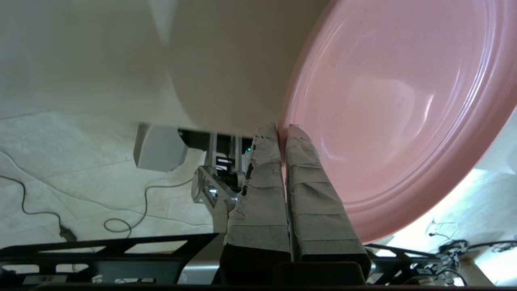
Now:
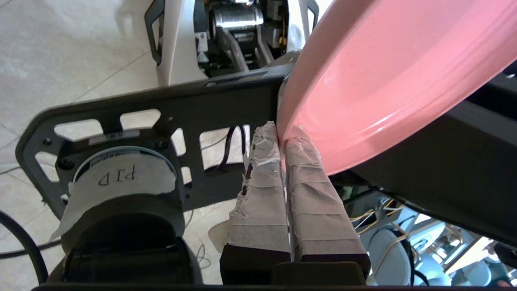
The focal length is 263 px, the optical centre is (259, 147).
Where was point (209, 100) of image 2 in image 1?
[131, 265]
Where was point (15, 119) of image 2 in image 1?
out of view
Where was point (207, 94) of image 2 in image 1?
[130, 262]
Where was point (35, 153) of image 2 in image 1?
out of view
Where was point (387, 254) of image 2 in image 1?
out of view
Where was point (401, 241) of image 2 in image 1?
out of view
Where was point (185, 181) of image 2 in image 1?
out of view
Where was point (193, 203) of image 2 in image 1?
out of view
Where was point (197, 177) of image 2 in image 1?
out of view
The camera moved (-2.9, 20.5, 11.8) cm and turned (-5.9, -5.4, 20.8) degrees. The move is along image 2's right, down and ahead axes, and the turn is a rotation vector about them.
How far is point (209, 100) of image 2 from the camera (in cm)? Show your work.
In image 1: (131, 265)
Lens distortion: small
With the camera's turn undone = (131, 265) rotated by (5.9, 5.4, -20.8) degrees = (206, 261)
Parallax in y = 261 - 100 = 161 px
Pixels from centre = 261 - 147 = 114 px
Depth = (focal length * move down - pixels from centre * move ahead) / parallax = (263 * 20.5 - 114 * 11.8) / 161 = (5391.5 - 1345.2) / 161 = 4046.3 / 161 = 25.1 cm
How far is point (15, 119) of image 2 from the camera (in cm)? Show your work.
In image 1: out of view, so can't triangulate
Estimated depth: about 96.9 cm
